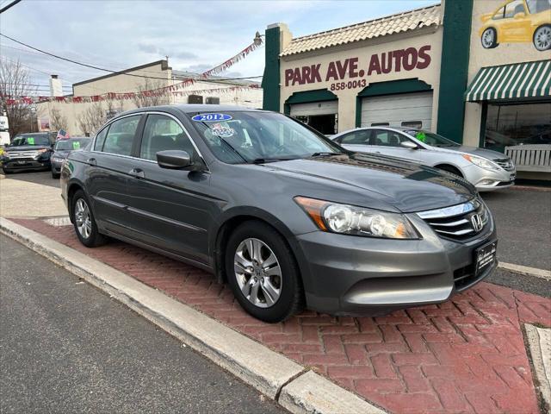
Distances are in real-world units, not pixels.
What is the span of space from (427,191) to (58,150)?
1634 centimetres

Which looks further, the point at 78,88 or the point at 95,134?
the point at 78,88

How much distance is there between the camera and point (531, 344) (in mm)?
2852

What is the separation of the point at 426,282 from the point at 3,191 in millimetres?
12378

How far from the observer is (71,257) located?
16.0ft

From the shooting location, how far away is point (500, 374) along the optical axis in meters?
2.50

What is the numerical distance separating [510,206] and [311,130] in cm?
534

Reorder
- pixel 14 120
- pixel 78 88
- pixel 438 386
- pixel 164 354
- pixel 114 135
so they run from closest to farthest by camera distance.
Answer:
1. pixel 438 386
2. pixel 164 354
3. pixel 114 135
4. pixel 14 120
5. pixel 78 88

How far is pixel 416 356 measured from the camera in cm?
271

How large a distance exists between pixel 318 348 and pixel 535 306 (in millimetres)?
1891

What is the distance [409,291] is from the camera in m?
2.62

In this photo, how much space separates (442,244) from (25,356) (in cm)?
288

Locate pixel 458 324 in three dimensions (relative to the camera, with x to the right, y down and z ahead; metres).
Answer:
(1.33, 0.86, 3.11)

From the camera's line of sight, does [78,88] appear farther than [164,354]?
Yes

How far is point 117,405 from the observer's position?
7.82 ft

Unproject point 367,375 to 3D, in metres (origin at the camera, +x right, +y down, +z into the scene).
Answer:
(0.54, 0.99, 2.52)

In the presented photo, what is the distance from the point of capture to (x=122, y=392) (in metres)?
2.50

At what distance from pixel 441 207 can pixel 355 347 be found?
3.55 feet

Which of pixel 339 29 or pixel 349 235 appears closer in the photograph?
pixel 349 235

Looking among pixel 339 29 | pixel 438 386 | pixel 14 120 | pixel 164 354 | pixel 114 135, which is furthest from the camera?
pixel 14 120

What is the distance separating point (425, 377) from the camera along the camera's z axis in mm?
2486

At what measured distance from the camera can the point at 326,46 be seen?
592 inches

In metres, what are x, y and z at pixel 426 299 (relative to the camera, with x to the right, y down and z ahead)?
(0.93, 0.57, 2.62)
